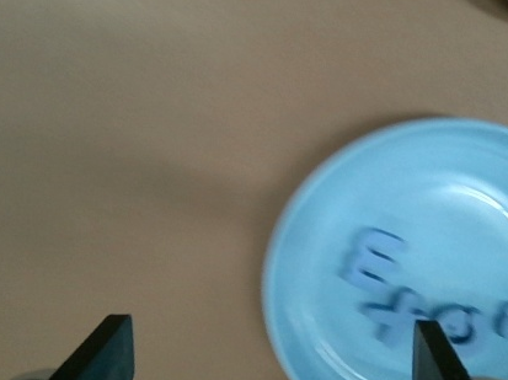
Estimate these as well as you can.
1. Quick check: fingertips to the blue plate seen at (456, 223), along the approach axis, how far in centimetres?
About 11.5 cm
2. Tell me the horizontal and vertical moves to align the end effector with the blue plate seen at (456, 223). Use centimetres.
Right 9.9 cm, up 1.6 cm
